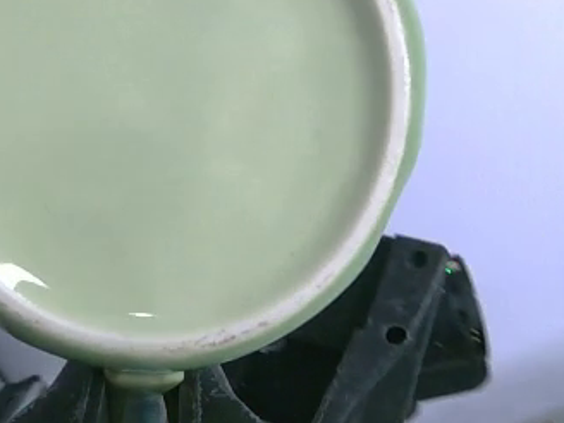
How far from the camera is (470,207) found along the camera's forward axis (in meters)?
0.711

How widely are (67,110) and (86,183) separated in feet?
0.035

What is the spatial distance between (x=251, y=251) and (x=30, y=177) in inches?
1.37

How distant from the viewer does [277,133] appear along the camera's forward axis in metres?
0.103

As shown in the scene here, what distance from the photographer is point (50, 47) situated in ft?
0.308

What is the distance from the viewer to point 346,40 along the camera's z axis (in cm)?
10.5

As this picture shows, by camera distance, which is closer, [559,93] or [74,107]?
[74,107]

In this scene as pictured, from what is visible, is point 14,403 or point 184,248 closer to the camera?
point 184,248

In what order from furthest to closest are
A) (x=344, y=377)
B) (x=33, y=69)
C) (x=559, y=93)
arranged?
(x=559, y=93)
(x=344, y=377)
(x=33, y=69)

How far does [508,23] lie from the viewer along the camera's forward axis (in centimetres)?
65.5

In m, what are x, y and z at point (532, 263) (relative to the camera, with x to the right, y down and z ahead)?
(0.255, 0.056, 0.734)

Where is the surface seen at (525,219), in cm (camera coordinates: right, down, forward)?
(24.1, 1.0, 71.7)

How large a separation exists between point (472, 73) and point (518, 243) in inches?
7.19

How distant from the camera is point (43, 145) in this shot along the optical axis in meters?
0.094

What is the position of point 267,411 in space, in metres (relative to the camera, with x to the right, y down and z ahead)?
(-0.006, 0.085, 0.281)

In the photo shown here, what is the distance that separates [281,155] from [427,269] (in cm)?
17.1

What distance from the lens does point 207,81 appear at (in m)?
0.100

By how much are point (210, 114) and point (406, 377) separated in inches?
6.89

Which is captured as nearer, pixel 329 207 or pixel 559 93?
pixel 329 207

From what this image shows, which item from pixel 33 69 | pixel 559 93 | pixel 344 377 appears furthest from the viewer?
pixel 559 93

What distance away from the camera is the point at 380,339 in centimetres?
24.3

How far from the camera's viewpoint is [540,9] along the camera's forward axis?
2.142 ft

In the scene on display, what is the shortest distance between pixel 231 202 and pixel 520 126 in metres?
0.633
